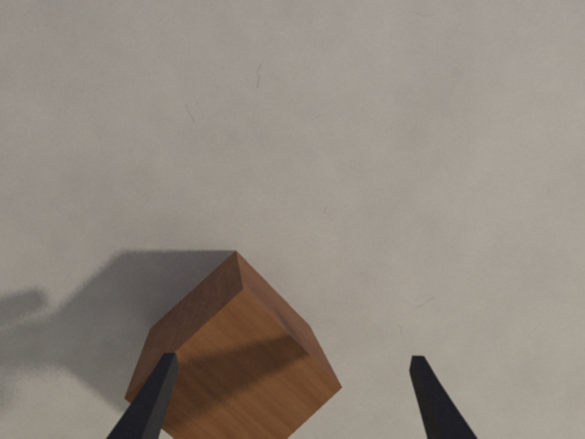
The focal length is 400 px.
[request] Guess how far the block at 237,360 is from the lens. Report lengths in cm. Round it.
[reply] 15 centimetres
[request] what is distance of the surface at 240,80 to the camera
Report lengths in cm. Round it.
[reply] 19 centimetres
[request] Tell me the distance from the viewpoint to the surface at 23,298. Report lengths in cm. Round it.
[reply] 19 centimetres
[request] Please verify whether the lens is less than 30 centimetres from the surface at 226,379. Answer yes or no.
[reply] Yes
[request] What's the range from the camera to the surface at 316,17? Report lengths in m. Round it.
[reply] 0.19 metres
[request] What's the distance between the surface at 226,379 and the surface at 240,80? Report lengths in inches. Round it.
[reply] 5 inches
